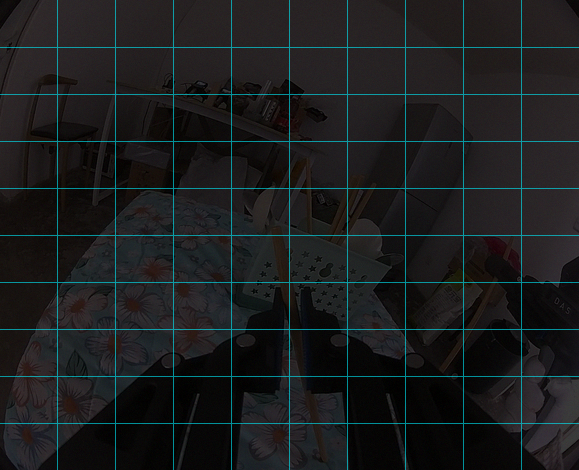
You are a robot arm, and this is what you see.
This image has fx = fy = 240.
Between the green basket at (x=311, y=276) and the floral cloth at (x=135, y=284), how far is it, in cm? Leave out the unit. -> 22.6
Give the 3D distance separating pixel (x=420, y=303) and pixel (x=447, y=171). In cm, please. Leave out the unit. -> 122.8
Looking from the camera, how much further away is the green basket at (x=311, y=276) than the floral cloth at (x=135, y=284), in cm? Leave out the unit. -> 7.5
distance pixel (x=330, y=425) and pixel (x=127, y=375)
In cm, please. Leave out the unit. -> 21.0
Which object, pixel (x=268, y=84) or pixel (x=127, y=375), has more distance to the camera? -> pixel (x=268, y=84)
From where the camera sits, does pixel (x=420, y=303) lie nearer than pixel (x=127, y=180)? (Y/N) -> N
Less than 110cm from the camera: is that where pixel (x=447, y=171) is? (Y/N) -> N
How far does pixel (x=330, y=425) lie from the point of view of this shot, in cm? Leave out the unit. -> 19.5
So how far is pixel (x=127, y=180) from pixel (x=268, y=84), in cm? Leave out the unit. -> 119.0
